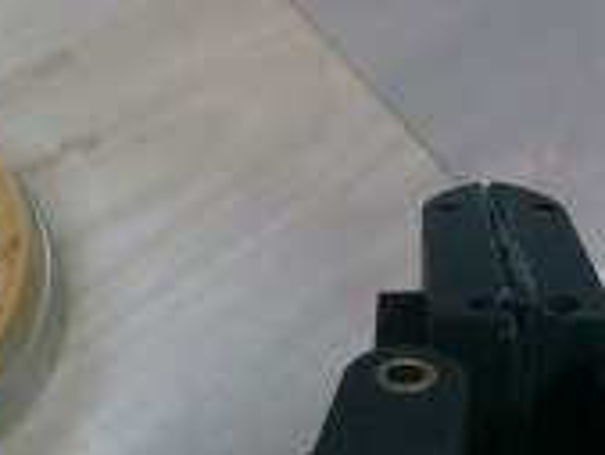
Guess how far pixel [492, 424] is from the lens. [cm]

Approximately 8.0 cm.

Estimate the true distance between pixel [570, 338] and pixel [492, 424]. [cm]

Roughly 1.2 cm.

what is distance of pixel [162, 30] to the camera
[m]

The depth is 0.198 m.

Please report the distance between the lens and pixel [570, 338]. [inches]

Somewhere near 3.0 in.

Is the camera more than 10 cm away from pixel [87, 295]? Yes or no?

yes

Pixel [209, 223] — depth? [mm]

Depth: 170 mm.

